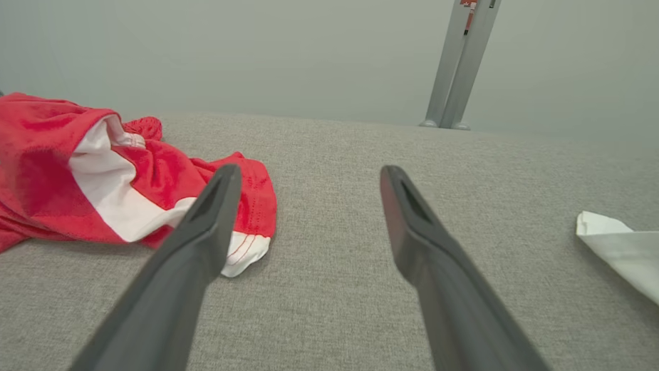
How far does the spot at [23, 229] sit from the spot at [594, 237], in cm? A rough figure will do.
My estimate is 39 cm.

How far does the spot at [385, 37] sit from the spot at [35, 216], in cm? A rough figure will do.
My estimate is 59 cm.

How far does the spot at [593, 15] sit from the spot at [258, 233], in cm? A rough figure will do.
My estimate is 70 cm.

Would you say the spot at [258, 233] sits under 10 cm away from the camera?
no

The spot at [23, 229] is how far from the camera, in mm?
I'd estimate 216 mm.

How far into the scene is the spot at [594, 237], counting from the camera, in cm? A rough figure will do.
Roughly 26 cm from the viewpoint.

